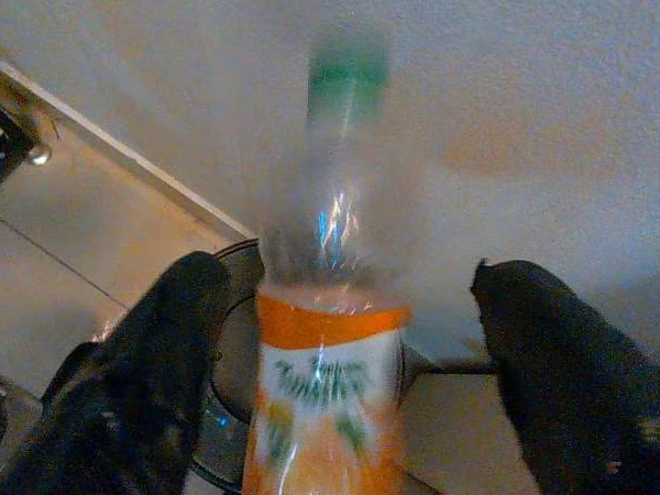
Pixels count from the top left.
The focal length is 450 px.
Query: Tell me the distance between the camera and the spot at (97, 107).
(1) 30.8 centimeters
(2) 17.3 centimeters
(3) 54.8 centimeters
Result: 3
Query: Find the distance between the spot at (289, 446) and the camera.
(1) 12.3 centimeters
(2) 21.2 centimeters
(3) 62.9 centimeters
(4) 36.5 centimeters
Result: 1
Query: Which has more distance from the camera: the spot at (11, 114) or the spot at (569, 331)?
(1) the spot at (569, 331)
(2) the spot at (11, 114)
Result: 2
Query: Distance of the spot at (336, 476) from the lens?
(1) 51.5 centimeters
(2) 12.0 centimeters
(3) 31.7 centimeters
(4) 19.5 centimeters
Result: 2
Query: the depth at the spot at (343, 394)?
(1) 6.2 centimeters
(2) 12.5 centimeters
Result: 2
